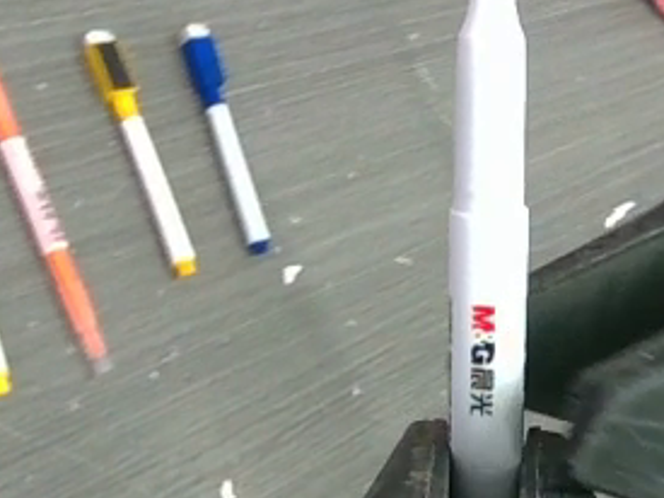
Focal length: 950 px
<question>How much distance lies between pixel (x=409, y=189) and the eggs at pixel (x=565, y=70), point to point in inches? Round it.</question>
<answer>I can't find the eggs in this picture.</answer>
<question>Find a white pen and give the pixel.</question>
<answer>(x=488, y=189)</answer>
